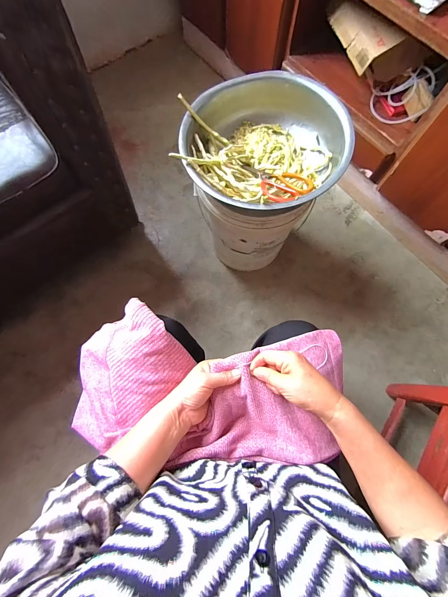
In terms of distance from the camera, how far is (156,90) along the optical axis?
3.625ft

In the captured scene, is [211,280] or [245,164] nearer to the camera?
[245,164]

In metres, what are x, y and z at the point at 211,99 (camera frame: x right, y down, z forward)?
(-0.027, -0.439, 0.583)

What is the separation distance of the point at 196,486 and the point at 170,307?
0.597m

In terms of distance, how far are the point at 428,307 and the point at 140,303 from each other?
3.045 feet

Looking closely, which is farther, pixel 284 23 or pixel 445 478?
pixel 284 23

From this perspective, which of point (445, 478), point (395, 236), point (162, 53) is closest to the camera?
point (445, 478)

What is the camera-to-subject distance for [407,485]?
30.2 cm

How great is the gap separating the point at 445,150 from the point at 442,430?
64.0cm

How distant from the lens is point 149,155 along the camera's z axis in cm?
101.6

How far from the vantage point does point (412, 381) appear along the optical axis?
2.650 feet

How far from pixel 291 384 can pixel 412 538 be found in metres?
0.195

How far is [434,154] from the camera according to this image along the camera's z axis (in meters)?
0.660

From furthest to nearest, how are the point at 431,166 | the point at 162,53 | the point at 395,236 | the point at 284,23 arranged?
the point at 162,53 → the point at 395,236 → the point at 284,23 → the point at 431,166

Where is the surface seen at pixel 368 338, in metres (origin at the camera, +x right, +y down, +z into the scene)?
(0.457, 0.125, 0.837)

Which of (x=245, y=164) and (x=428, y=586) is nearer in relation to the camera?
(x=428, y=586)

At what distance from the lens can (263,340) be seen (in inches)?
19.89

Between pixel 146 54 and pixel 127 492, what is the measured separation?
1.541 metres

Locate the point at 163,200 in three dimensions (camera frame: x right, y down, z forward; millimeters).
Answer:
(-225, -367, 985)

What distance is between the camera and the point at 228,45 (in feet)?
3.175

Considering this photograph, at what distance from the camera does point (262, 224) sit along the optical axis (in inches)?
23.41

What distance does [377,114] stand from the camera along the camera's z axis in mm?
790

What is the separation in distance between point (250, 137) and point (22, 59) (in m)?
0.434
